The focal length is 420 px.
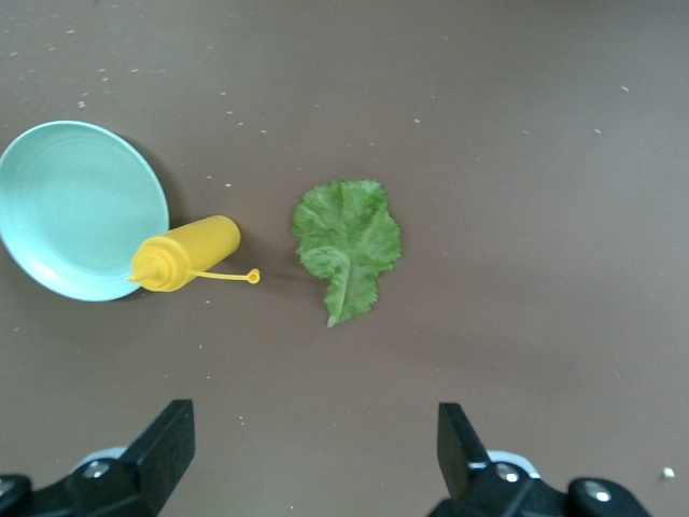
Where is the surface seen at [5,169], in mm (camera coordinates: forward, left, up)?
(446, 369, 98)

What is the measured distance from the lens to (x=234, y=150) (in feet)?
1.480

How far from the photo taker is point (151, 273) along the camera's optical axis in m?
0.327

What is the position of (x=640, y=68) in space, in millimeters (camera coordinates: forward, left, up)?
(409, -290, 190)

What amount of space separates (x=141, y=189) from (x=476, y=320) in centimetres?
40.7

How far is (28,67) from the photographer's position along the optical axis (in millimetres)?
442

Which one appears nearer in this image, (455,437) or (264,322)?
(455,437)

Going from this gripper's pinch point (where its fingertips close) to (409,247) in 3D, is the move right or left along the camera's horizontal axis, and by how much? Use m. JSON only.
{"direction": "right", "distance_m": 0.080}

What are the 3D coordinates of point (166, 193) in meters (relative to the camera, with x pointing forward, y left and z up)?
(0.467, 0.204, 0.076)

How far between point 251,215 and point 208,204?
50mm

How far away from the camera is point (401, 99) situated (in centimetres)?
42.9

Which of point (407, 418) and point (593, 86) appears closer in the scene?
point (593, 86)

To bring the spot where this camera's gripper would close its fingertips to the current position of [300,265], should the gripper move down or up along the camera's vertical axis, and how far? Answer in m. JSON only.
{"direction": "up", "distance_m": 0.054}

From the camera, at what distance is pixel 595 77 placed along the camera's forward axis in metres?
0.413

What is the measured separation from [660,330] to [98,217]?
659mm

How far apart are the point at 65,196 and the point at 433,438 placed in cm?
52.7

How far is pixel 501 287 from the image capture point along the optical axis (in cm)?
47.2

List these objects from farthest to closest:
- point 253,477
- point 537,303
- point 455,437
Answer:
point 253,477
point 537,303
point 455,437

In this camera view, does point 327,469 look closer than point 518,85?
No

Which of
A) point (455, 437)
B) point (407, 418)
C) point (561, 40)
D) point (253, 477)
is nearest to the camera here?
point (455, 437)

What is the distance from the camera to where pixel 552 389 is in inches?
19.65

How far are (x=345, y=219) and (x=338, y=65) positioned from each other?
15.8 cm

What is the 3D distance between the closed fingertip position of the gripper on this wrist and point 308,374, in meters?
0.360

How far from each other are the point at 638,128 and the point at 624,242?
0.119m

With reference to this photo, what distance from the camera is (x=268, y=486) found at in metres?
0.558

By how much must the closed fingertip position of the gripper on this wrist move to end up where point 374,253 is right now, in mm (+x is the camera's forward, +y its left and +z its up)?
(296, -40, 67)

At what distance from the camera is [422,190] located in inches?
17.74
